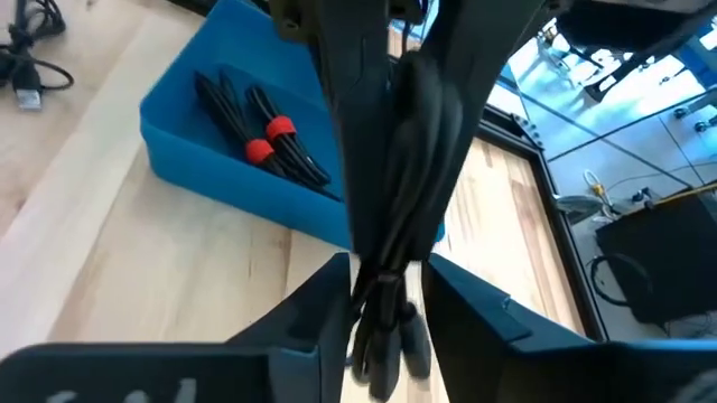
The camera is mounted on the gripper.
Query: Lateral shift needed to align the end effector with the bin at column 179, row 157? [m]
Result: 0.138 to the left
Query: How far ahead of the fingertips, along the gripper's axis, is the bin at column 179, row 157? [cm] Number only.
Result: 15.8
